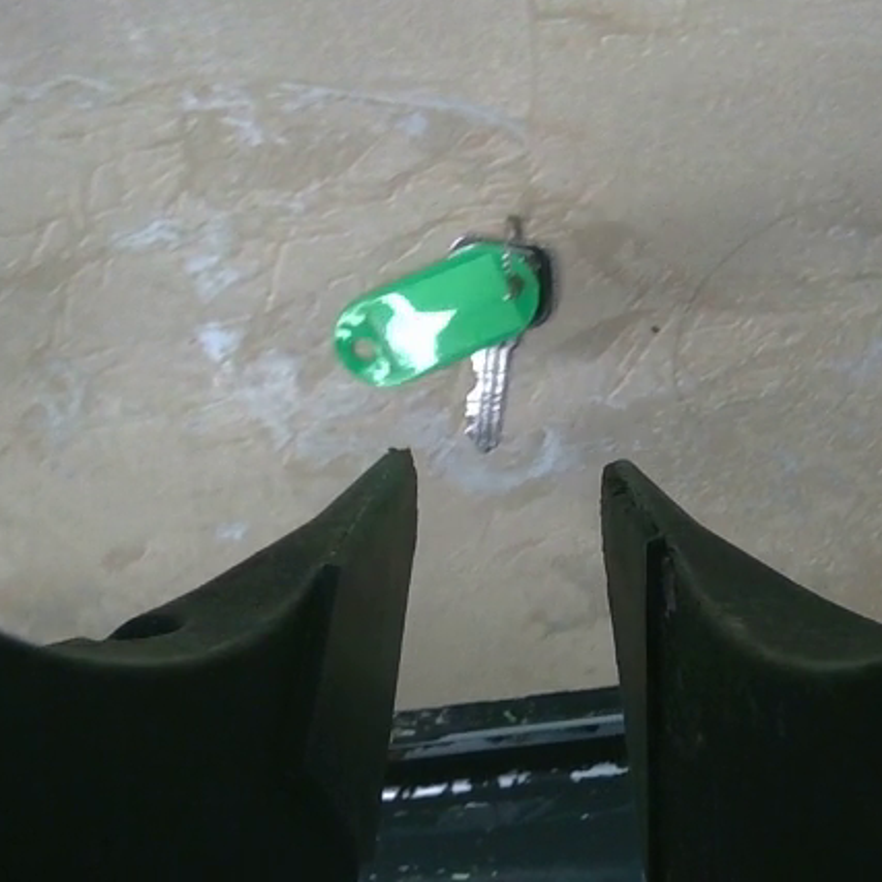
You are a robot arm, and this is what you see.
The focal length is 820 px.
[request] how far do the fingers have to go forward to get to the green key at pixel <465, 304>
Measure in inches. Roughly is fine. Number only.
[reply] 2
